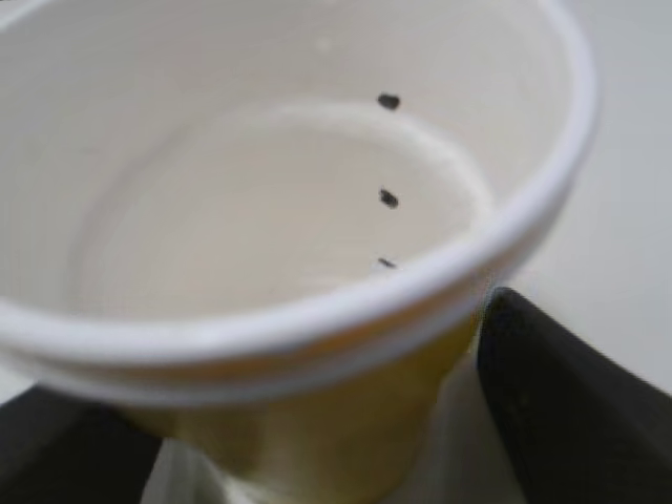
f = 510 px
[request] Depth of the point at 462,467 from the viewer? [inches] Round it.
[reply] 4 in
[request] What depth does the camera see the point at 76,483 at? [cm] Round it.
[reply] 7 cm
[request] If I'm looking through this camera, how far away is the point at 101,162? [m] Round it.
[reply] 0.08 m
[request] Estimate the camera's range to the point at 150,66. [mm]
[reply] 81 mm
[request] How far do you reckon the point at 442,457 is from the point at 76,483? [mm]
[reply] 66 mm
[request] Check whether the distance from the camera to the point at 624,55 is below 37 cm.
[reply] yep
